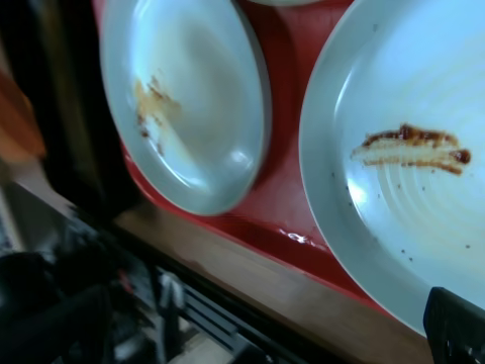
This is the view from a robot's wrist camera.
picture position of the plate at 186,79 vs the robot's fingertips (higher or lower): higher
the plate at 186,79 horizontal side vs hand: left
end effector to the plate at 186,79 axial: 18.9 cm
